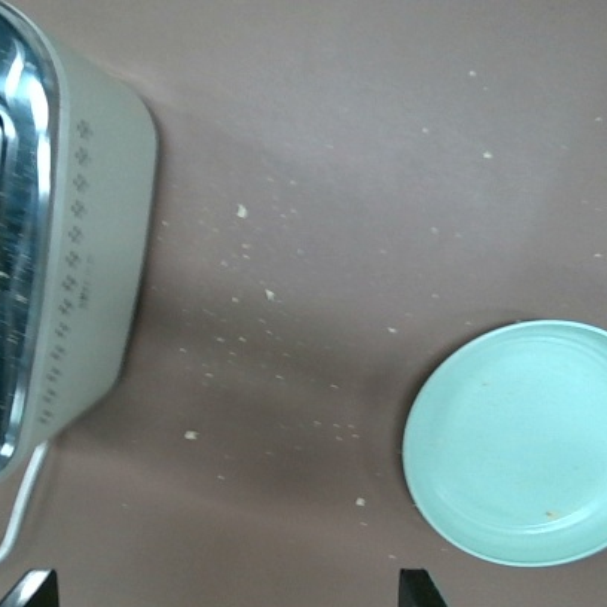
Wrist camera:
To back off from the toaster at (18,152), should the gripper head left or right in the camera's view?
right
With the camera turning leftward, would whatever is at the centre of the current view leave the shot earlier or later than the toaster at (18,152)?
earlier
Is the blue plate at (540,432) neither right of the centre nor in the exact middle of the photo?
no
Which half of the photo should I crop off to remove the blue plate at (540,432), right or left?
right
